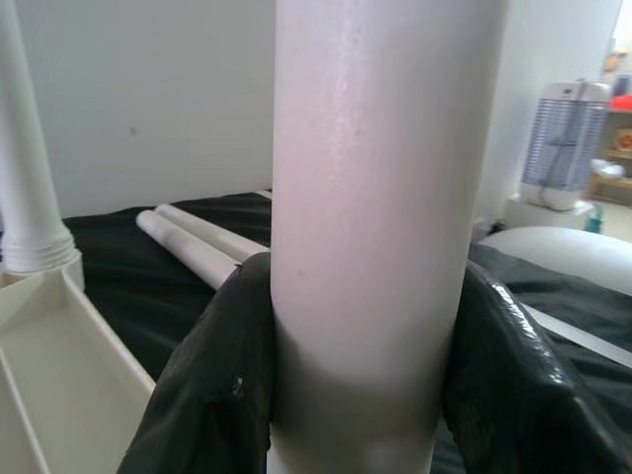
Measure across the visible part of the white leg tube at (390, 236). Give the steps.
Real span: about 3.3 cm
Opposite edges: (272, 234), (469, 238)
Apparent span = sqrt((469 - 272)^2 + (238 - 234)^2) = 197 px
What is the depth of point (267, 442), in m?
0.065
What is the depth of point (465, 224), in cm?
6.3
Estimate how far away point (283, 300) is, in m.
0.068
